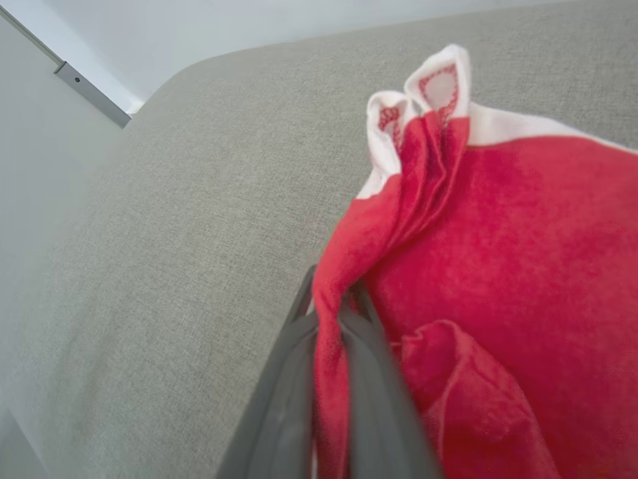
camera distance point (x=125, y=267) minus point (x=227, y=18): -12 inches
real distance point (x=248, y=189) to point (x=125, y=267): 5 inches
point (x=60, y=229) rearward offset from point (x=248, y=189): 6 inches
